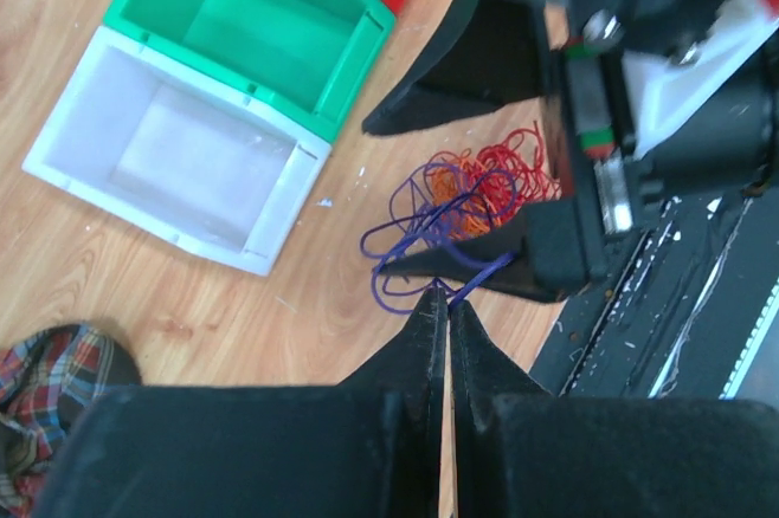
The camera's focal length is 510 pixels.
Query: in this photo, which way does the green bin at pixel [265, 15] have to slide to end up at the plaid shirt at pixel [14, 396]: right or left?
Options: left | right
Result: left
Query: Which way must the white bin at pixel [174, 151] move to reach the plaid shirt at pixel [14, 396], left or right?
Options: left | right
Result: left
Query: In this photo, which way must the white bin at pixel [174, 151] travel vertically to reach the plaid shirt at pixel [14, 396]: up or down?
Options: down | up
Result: down
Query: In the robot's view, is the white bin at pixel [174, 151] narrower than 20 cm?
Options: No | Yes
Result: Yes
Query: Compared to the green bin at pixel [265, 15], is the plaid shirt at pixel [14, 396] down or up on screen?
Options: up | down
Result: down
